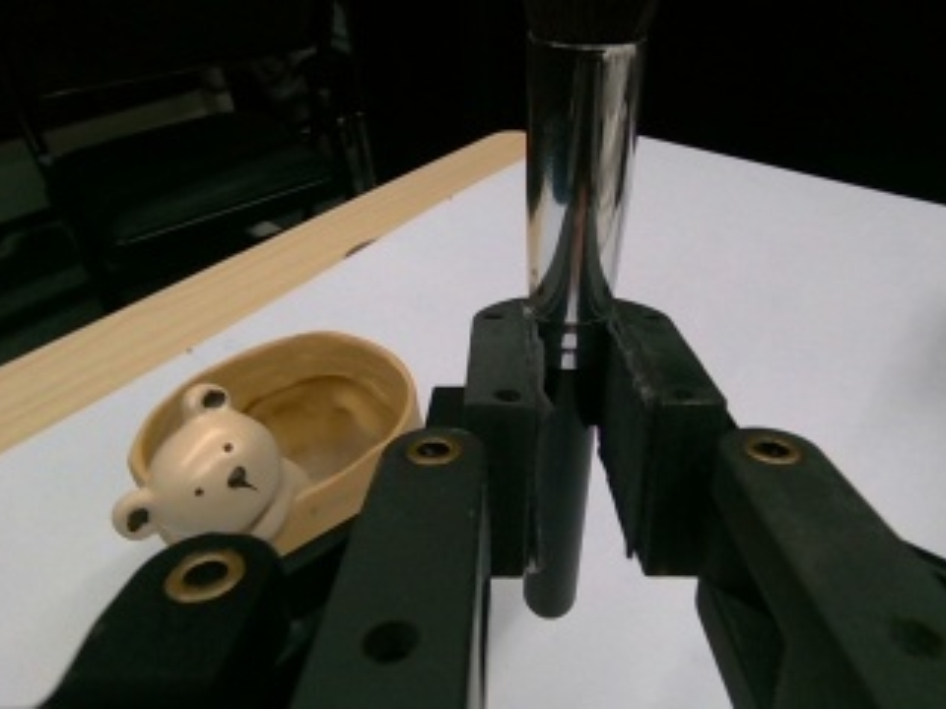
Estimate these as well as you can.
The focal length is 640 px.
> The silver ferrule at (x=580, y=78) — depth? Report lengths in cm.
7.5
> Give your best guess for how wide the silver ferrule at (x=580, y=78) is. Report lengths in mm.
13
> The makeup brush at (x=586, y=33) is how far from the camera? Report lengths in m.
0.074
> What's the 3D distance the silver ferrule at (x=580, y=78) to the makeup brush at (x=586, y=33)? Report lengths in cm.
0.5
